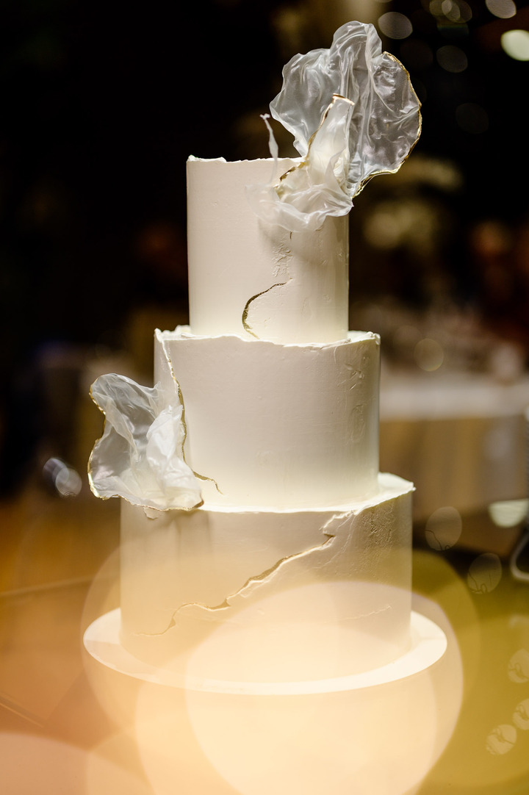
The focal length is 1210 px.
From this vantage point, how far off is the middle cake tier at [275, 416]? approx. 1040 millimetres
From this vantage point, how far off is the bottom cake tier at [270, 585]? approx. 1026 millimetres
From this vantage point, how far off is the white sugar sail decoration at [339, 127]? approx. 1036 millimetres
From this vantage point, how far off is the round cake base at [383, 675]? approx. 1039 millimetres
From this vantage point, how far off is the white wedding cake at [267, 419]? approx. 1040 millimetres
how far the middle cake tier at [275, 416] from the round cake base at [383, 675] approx. 240 millimetres
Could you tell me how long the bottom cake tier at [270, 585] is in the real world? approx. 246 millimetres
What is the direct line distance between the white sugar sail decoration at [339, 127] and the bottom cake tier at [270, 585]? approx. 394 millimetres
